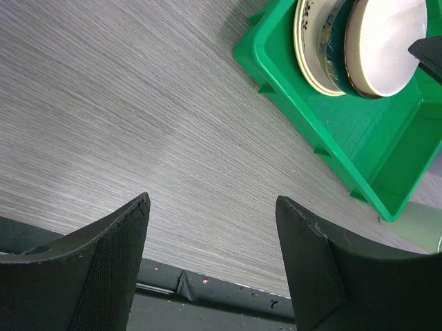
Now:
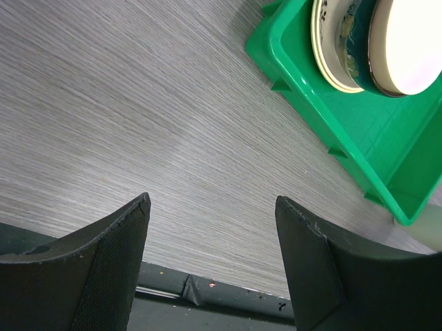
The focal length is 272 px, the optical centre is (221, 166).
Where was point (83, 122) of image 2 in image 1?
[83, 122]
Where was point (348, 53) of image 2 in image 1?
[328, 59]
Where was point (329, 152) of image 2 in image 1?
[315, 152]
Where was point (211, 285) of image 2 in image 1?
[204, 281]
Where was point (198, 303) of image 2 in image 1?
[192, 299]
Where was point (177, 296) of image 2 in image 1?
[171, 292]
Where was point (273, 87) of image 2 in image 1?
[259, 91]
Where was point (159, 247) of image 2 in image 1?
[154, 243]
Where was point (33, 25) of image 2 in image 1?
[37, 33]
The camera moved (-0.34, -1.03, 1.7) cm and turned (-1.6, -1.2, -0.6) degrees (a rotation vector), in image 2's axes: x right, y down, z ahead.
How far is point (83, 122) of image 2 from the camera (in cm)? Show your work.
Match in image 1: (83, 122)
Lens distortion: small
Corrected for the turn = (83, 122) rotated by (1.6, 1.2, 0.6) degrees = (90, 113)
Disparity in y = 113 − 122 = -9 px, too small to triangulate
Estimated depth ≈ 21.6 cm
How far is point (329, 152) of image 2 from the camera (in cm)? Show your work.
Match in image 1: (315, 152)
Lens distortion: small
Corrected for the turn = (315, 152) rotated by (1.6, 1.2, 0.6) degrees = (322, 145)
Disparity in x = 322 − 329 = -7 px, too small to triangulate
Estimated depth ≈ 34.0 cm
